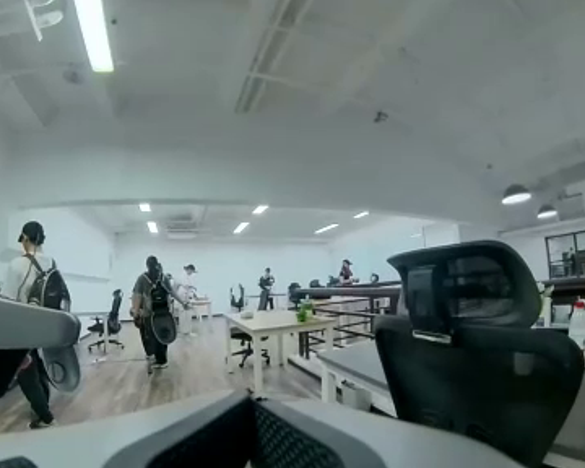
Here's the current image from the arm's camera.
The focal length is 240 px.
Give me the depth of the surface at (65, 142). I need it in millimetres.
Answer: approx. 2101 mm
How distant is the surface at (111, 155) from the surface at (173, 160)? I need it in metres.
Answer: approx. 0.732 m
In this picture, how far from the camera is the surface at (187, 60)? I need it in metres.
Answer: approx. 2.166 m
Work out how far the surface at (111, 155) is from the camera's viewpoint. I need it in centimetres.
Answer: approx. 230.5 cm
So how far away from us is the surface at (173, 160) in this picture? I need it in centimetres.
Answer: approx. 258.4 cm
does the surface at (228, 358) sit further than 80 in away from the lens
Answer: yes
